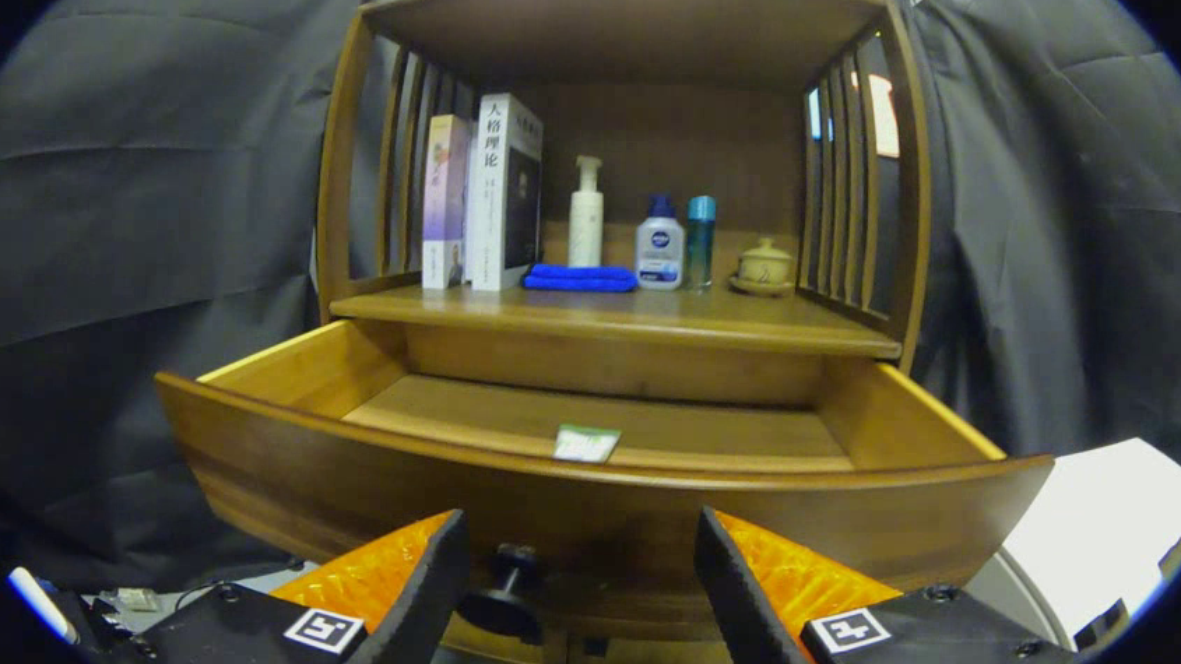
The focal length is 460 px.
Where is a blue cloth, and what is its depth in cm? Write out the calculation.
Location: (584, 280)
Edges: (524, 276), (636, 280)
Apparent size = √((636 − 524)² + (280 − 276)²) = 112 px
Real size ≈ 13.3 cm
Depth = focal length × real size ÷ apparent size = 460 × 13.3 ÷ 112 = 54.6 cm
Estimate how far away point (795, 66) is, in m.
0.467
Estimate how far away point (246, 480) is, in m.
0.211
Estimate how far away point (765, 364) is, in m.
0.448
